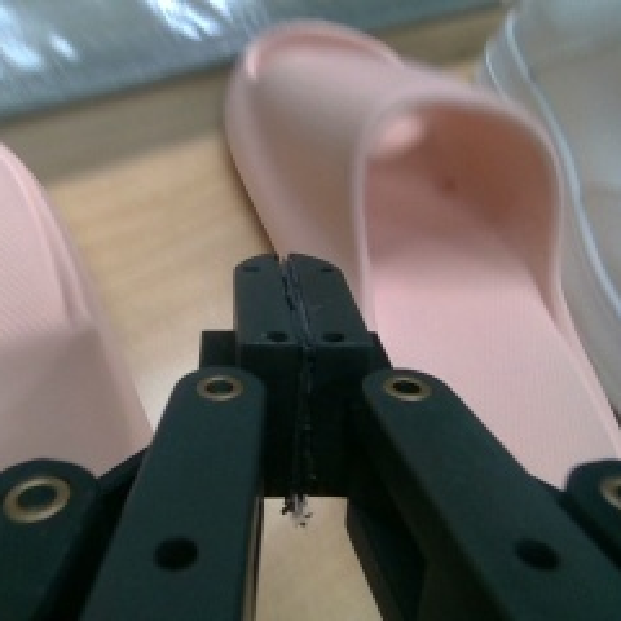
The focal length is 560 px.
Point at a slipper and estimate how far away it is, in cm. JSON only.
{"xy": [399, 172], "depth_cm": 25.3}
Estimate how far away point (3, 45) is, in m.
0.281
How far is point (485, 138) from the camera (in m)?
0.210
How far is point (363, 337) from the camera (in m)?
0.085
